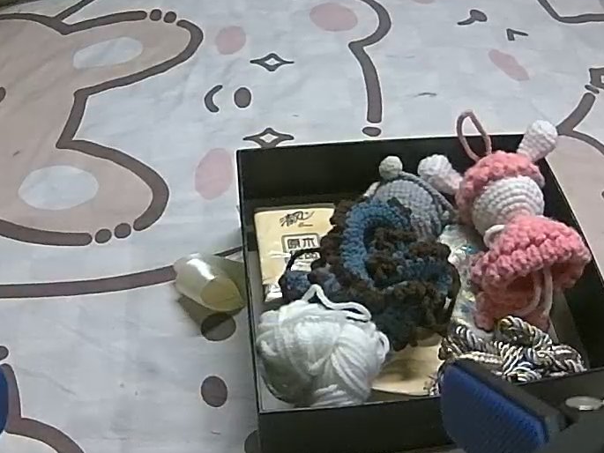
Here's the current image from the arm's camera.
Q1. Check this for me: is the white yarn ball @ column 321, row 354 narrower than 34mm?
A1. no

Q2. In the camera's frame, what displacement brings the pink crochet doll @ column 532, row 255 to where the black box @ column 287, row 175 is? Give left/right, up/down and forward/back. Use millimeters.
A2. 119mm to the left / 45mm up / 100mm forward

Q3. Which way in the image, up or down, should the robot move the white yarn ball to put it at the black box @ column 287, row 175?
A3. up

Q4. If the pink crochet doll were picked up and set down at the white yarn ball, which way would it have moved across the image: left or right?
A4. left

